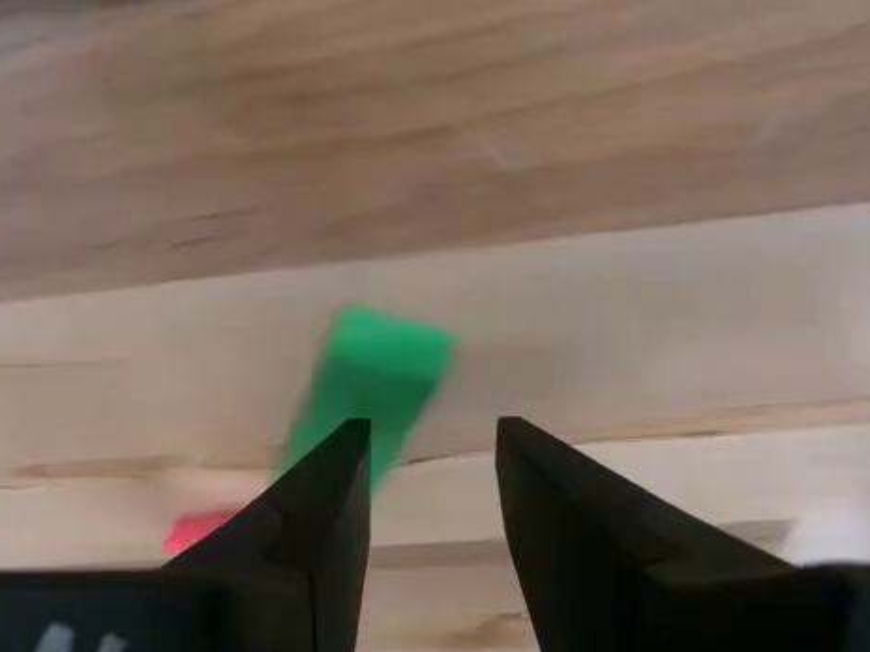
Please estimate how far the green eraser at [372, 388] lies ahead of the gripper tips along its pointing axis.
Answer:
1.1 cm
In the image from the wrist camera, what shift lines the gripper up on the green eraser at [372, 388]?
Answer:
1.3 cm to the left, 0.5 cm up
